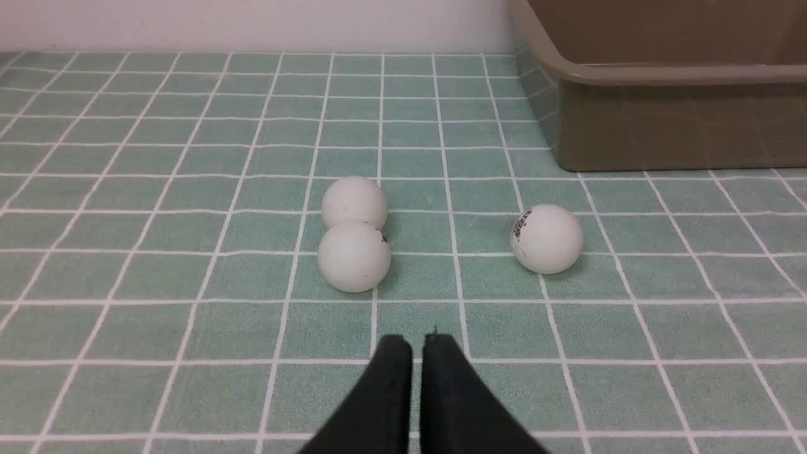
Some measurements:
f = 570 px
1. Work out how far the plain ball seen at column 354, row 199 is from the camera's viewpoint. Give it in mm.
The camera is separated from the plain ball seen at column 354, row 199 by 327 mm.
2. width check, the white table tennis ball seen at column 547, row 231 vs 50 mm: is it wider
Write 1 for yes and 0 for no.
0
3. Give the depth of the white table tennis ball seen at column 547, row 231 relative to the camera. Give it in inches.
In this image, the depth of the white table tennis ball seen at column 547, row 231 is roughly 12.1 in.
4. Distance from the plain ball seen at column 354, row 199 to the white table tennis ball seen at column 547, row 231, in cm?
The white table tennis ball seen at column 547, row 231 and the plain ball seen at column 354, row 199 sit about 10.9 cm from each other.
